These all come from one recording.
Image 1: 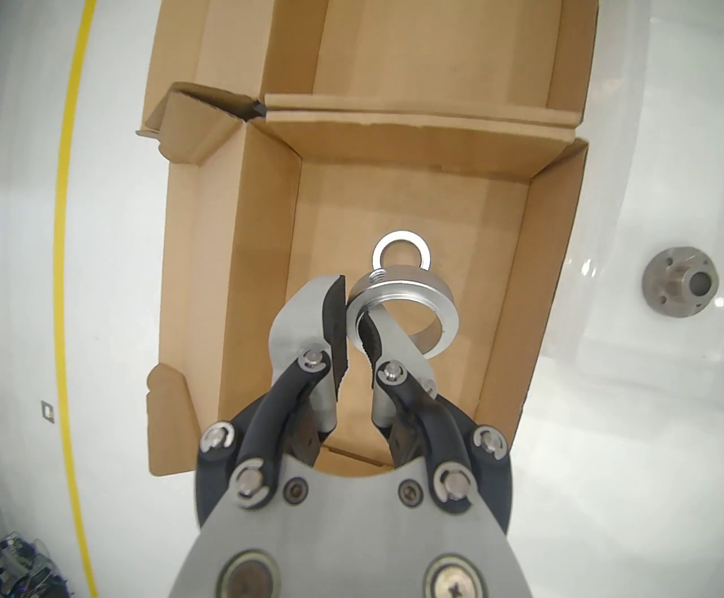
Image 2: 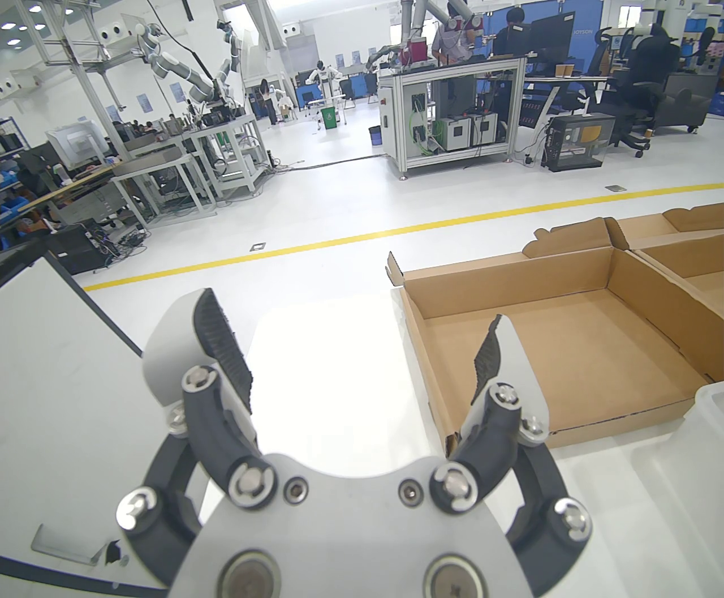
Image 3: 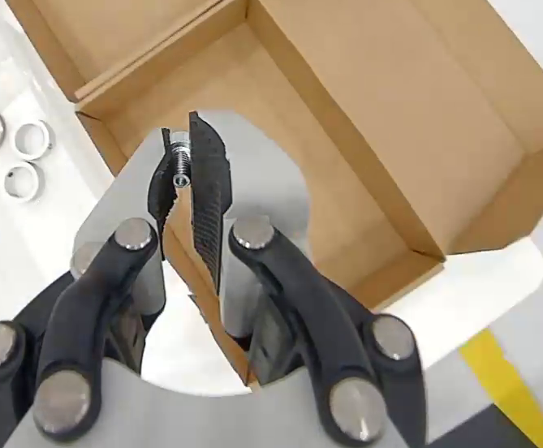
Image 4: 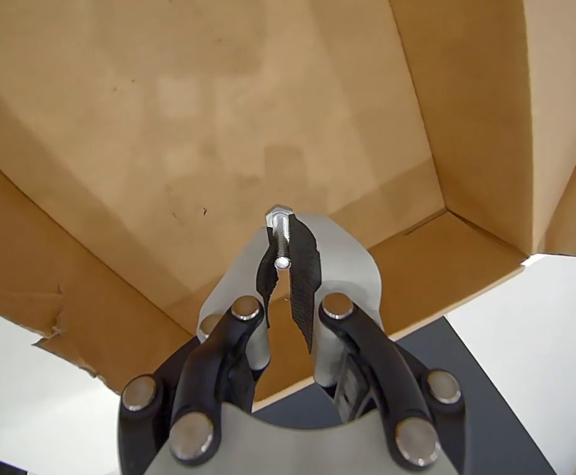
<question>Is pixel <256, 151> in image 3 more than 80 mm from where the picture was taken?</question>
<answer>yes</answer>
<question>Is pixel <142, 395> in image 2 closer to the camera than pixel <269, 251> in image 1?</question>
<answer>no</answer>
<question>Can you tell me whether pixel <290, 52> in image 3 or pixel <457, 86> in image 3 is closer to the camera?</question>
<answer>pixel <290, 52> in image 3</answer>
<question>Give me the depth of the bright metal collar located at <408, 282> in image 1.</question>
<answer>118 mm</answer>
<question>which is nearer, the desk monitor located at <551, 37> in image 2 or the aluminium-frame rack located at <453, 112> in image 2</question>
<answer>the desk monitor</answer>
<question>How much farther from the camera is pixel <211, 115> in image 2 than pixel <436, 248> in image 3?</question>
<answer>2696 mm</answer>
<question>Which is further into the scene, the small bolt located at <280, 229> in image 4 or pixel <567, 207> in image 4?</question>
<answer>pixel <567, 207> in image 4</answer>
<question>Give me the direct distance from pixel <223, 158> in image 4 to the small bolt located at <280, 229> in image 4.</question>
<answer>60 mm</answer>
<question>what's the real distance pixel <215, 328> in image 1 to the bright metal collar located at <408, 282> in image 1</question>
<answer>192 mm</answer>
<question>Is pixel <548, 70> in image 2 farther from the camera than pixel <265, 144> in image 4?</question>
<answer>yes</answer>
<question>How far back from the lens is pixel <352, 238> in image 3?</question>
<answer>437 mm</answer>
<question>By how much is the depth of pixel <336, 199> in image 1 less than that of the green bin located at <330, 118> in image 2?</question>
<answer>5303 mm</answer>
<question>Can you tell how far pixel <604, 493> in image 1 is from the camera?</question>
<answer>229 mm</answer>
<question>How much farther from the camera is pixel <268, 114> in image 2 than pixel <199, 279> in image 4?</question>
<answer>5585 mm</answer>
